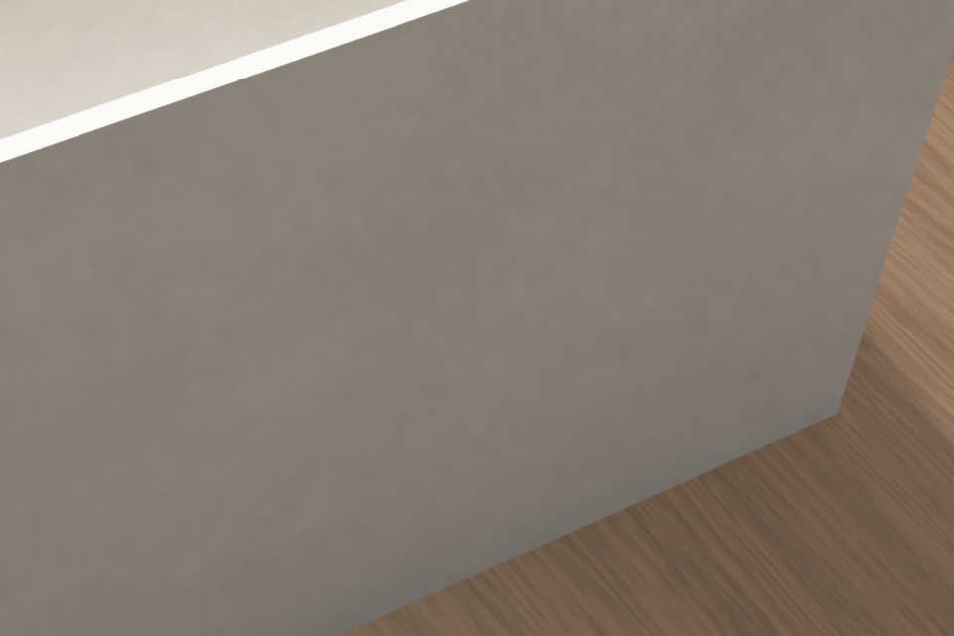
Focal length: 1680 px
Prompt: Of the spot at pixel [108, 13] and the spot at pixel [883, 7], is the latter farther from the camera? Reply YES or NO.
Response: NO.

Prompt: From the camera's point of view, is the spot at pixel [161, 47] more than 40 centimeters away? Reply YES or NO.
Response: YES.

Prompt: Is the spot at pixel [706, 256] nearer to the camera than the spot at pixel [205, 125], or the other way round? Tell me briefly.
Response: Should be the spot at pixel [205, 125].

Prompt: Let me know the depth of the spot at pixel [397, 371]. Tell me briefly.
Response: It's about 37.5 centimeters away.

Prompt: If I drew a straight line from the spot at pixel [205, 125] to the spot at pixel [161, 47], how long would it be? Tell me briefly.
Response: It's about 31.5 centimeters.

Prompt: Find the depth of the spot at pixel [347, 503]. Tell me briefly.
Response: Around 41.0 centimeters.

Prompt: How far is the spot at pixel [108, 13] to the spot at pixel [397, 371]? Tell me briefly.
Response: ~27.9 centimeters

